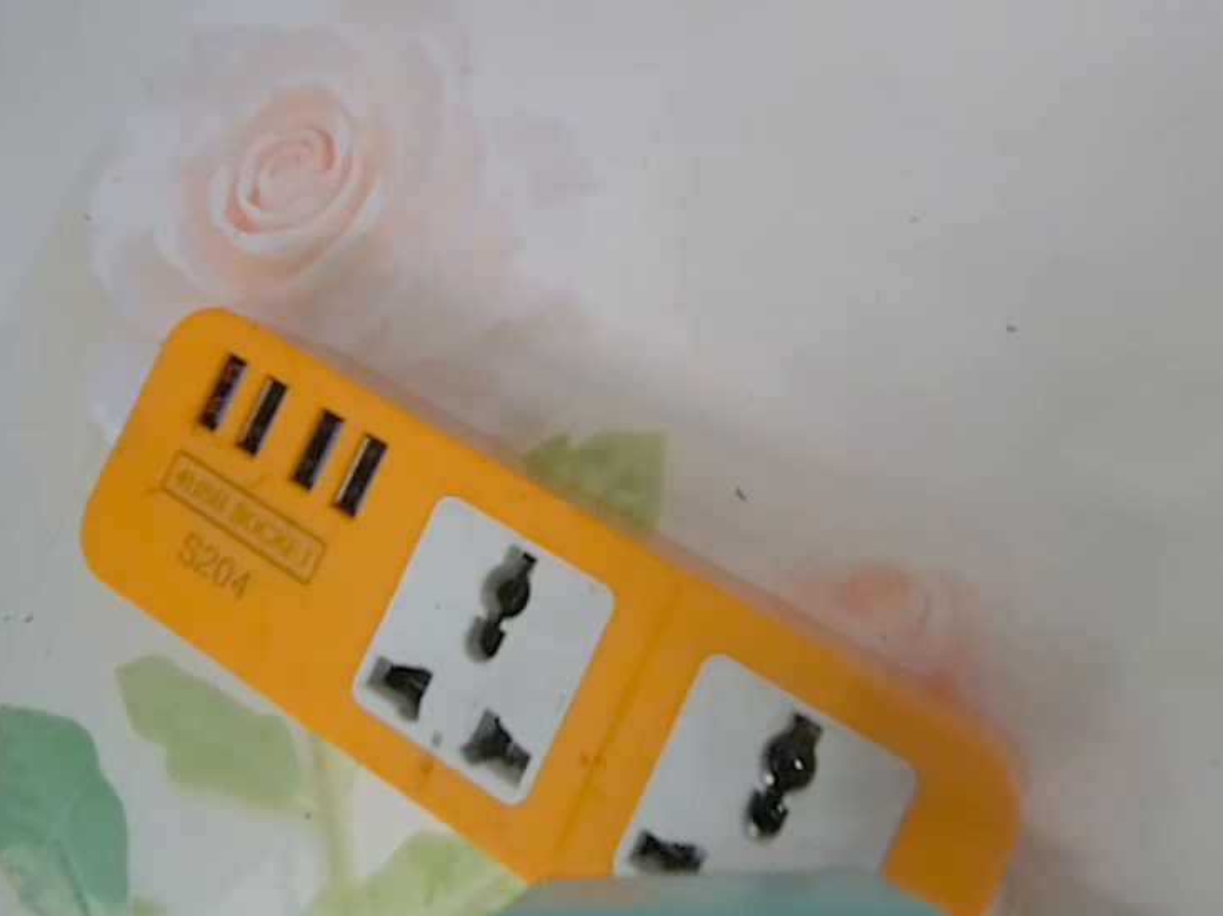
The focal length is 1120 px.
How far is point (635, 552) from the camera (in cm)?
17.0
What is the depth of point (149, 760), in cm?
22.0
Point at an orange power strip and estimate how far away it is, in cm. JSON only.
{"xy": [600, 706], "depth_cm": 16.7}
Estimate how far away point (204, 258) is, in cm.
23.6
